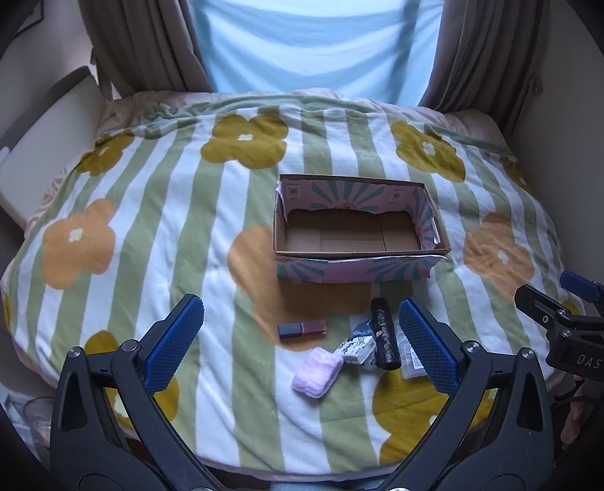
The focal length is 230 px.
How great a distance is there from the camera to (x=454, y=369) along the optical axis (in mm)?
57

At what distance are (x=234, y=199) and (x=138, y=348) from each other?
18.70 inches

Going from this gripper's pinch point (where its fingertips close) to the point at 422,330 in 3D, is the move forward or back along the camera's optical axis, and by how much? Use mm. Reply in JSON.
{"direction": "back", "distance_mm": 45}

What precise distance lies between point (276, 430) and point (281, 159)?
22.67 inches

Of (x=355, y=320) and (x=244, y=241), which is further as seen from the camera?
(x=244, y=241)

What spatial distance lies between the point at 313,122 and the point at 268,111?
152mm

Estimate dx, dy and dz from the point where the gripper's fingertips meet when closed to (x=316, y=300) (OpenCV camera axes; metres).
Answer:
(0.028, 0.081, 0.279)

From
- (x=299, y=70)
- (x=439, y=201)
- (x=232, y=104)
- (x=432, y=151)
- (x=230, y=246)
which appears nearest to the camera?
(x=230, y=246)

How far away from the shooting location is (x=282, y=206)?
458 mm

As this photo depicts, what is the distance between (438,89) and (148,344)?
46.18 inches

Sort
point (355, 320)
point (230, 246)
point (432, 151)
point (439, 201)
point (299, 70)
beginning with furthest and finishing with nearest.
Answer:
1. point (299, 70)
2. point (432, 151)
3. point (439, 201)
4. point (230, 246)
5. point (355, 320)

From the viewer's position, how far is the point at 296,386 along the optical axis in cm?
29.3

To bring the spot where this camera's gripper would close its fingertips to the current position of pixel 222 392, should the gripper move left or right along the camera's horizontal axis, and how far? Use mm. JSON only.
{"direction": "left", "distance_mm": 124}

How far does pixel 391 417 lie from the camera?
0.264 meters

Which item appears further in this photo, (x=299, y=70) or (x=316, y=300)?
(x=299, y=70)

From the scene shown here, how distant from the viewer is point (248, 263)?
17.30 inches

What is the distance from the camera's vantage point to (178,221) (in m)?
0.474

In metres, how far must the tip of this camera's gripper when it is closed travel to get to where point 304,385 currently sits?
0.239

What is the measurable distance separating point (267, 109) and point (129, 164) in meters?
0.486

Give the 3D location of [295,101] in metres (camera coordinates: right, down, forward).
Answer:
(-0.022, -0.457, 0.703)

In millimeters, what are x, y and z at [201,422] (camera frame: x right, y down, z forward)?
(-157, 293, 254)

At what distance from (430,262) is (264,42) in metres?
1.049

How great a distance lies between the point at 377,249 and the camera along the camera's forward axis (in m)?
0.467

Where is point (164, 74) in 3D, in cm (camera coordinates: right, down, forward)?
(-58.7, -69.1, 68.7)

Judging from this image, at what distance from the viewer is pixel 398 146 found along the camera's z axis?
63.0 cm

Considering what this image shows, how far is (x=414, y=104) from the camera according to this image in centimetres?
95.8

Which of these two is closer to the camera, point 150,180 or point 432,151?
point 150,180
